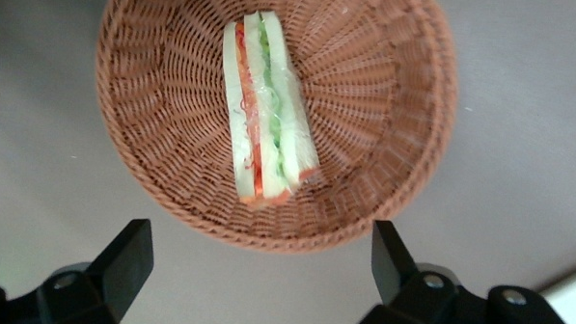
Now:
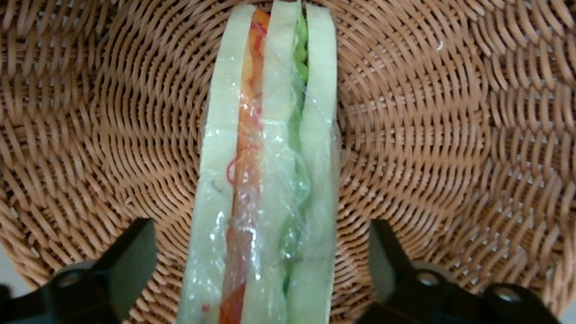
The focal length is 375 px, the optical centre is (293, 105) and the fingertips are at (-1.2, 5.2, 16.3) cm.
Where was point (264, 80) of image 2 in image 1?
[248, 59]
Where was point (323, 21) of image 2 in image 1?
[272, 19]
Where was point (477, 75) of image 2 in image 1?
[372, 20]
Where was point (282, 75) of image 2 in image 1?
[256, 54]
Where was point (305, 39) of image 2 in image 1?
[264, 31]
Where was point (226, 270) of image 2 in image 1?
[250, 144]
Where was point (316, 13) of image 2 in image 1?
[267, 16]
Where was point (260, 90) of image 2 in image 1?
[247, 64]
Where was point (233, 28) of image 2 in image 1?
[227, 36]
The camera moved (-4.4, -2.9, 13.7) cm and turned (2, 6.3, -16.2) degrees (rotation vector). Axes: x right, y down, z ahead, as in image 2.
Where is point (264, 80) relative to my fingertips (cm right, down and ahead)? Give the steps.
In image 1: (248, 59)
Lens distortion: small
Corrected for the turn = (248, 59) rotated by (-2, -6.3, 16.2) degrees = (219, 55)
Disparity in x = 219 - 264 = -45 px
Pixels from centre = 219 - 293 = -74 px
Depth = (focal length · move right - pixels from centre · move ahead) / disparity = (375 · (-4.4) - (-74) · 13.7) / (-45) = (-1650 - (-1013.8)) / (-45) = -636.2 / (-45) = 14.1 cm
Right of the camera = (x - centre x) · depth / focal length = (264 - 293) · 14.1 / 375 = -1.1 cm
Down from the camera = (y - centre y) · depth / focal length = (80 - 105) · 14.1 / 375 = -0.9 cm
Offset = (right, down, depth) - fingertips = (-1.1, -0.9, 14.1) - (-1.2, 5.2, 16.3) = (0.1, -6.1, -2.2) cm
Between the fingers? no
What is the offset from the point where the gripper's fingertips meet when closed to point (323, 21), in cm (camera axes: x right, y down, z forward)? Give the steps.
In image 1: (272, 19)
Lens distortion: small
Corrected for the turn = (272, 19) rotated by (-2, -6.3, 16.2) degrees = (254, 24)
Disparity in x = 254 - 323 = -69 px
Pixels from centre = 254 - 293 = -39 px
Depth = (focal length · move right - pixels from centre · move ahead) / disparity = (375 · (-4.4) - (-39) · 13.7) / (-69) = (-1650 - (-534.3)) / (-69) = -1115.7 / (-69) = 16.2 cm
Right of the camera = (x - centre x) · depth / focal length = (323 - 293) · 16.2 / 375 = 1.3 cm
Down from the camera = (y - centre y) · depth / focal length = (21 - 105) · 16.2 / 375 = -3.6 cm
Offset = (right, down, depth) - fingertips = (1.3, -3.6, 16.2) - (-1.2, 5.2, 16.3) = (2.5, -8.8, -0.1) cm
Between the fingers? no
